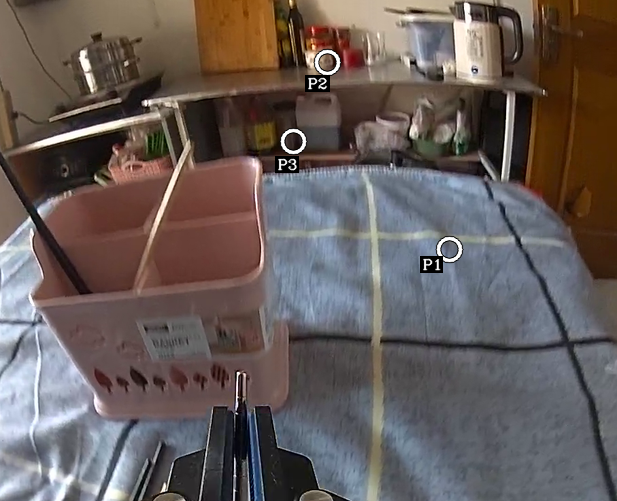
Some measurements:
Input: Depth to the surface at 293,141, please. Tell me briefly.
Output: Somewhere near 1570 mm.
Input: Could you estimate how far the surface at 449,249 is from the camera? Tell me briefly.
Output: Estimated at 405 mm.
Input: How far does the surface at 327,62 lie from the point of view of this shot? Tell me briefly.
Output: Looks like 1373 mm.
